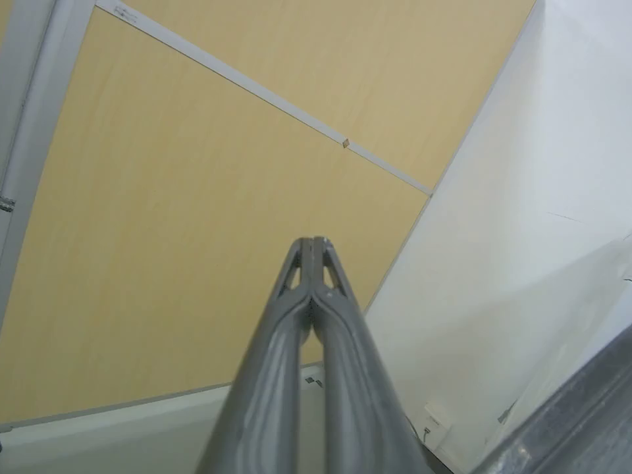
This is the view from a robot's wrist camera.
**Work out how far pixel [555, 89] is from the camera's viewpoint.**
82.3 cm.

**distance camera pixel [432, 304]**
102.9 cm.

**Looking at this photo, is pixel [569, 78] farther from the camera than pixel [426, 343]? (yes/no)**
No.

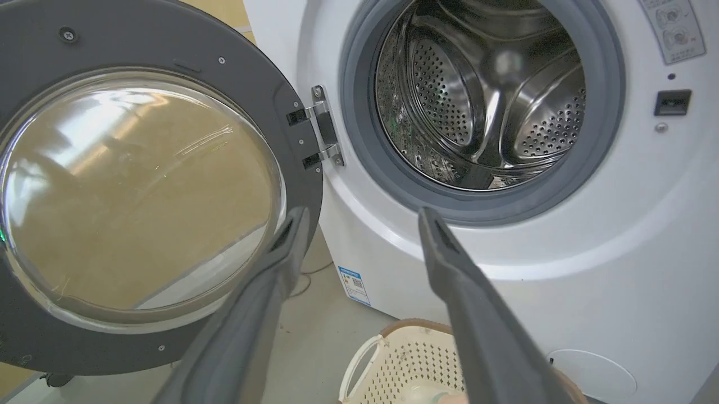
**Work out how far pixel [67, 259] is from the camera's viewpoint.**
30.3 cm.

**distance camera pixel [425, 26]**
65.6 cm.

**Looking at this photo, is pixel [153, 15] farther from the camera than pixel [399, 114]? (yes/no)**
No.

